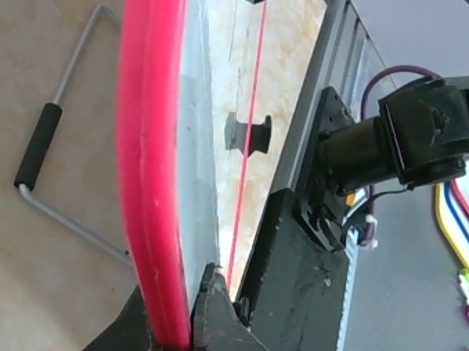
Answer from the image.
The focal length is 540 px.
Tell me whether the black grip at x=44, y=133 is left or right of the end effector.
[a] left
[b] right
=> [a]
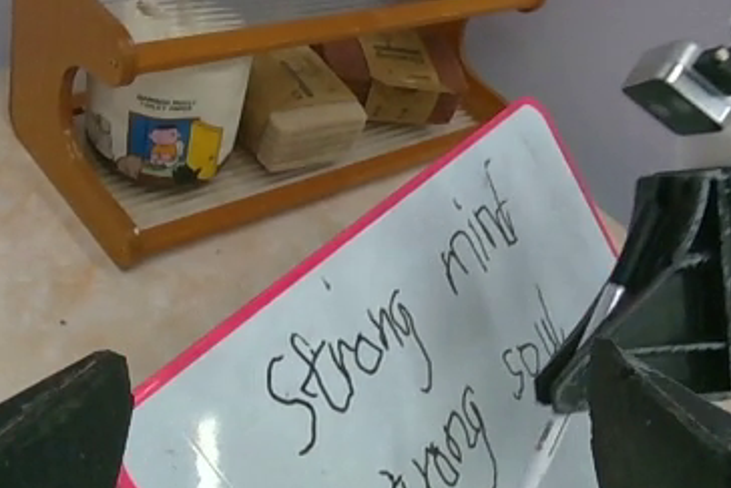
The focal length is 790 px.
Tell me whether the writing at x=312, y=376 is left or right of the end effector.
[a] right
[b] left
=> [b]
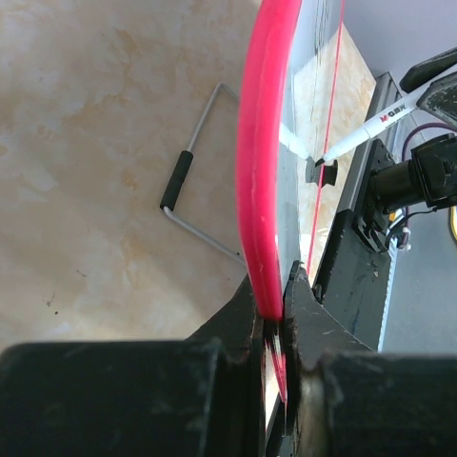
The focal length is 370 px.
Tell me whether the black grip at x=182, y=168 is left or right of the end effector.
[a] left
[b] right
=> [a]
